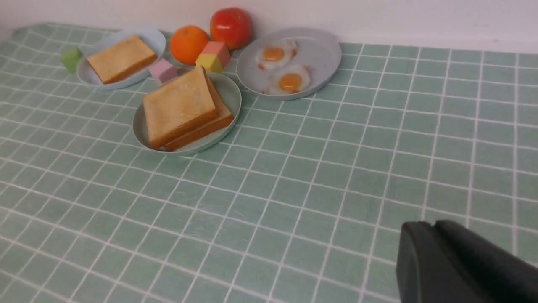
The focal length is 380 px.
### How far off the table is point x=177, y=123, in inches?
1.7

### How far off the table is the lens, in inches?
16.7

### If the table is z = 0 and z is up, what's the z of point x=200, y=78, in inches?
2.1

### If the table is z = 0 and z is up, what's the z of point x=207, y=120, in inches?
1.3

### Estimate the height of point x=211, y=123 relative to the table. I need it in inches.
1.0

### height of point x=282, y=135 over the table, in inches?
0.0

